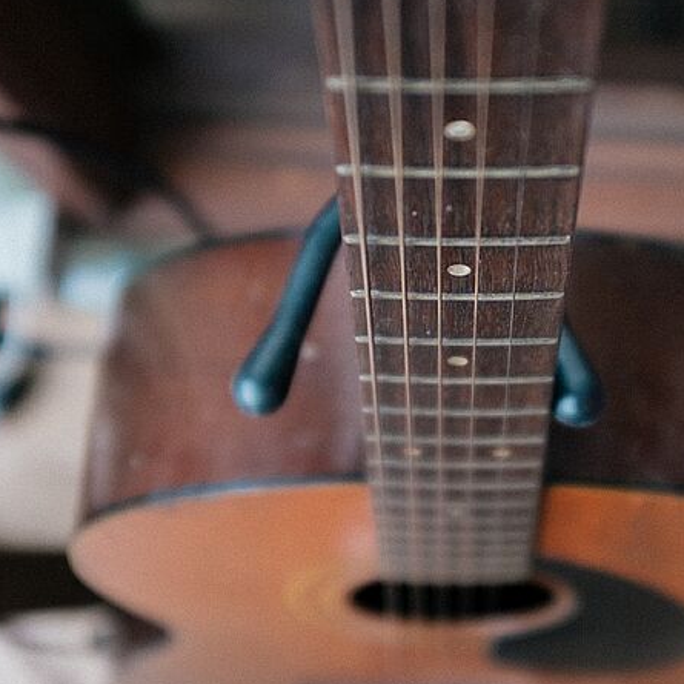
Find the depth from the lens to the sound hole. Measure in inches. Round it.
~33 inches
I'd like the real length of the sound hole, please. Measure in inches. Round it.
~4 inches
